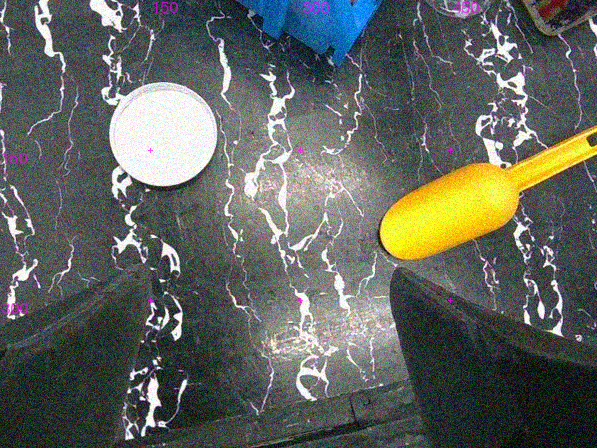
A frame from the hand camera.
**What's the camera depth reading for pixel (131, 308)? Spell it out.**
thirteen centimetres

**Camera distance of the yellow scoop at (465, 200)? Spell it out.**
thirty-two centimetres

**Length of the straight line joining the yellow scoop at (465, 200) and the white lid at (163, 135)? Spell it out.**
twenty-five centimetres

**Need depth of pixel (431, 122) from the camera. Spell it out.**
thirty-seven centimetres

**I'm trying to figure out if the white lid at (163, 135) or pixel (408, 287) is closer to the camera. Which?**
pixel (408, 287)

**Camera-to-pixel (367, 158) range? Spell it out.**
thirty-five centimetres

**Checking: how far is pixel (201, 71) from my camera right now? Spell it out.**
thirty-four centimetres

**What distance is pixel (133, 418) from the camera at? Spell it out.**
thirty-one centimetres

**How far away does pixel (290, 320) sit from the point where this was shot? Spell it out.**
thirty-three centimetres

